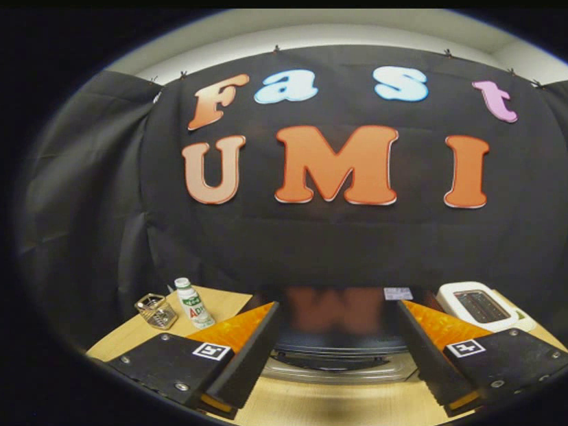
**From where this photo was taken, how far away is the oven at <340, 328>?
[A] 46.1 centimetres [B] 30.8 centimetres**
[B] 30.8 centimetres

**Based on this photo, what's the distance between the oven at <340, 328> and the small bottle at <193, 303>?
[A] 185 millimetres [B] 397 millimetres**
[B] 397 millimetres

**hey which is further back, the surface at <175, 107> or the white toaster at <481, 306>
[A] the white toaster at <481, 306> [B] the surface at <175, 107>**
[B] the surface at <175, 107>

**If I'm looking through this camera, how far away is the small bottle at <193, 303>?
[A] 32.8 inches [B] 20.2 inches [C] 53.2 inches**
[B] 20.2 inches

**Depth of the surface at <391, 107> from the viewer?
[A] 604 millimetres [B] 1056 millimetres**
[A] 604 millimetres

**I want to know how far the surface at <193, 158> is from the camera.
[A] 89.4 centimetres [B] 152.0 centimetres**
[A] 89.4 centimetres

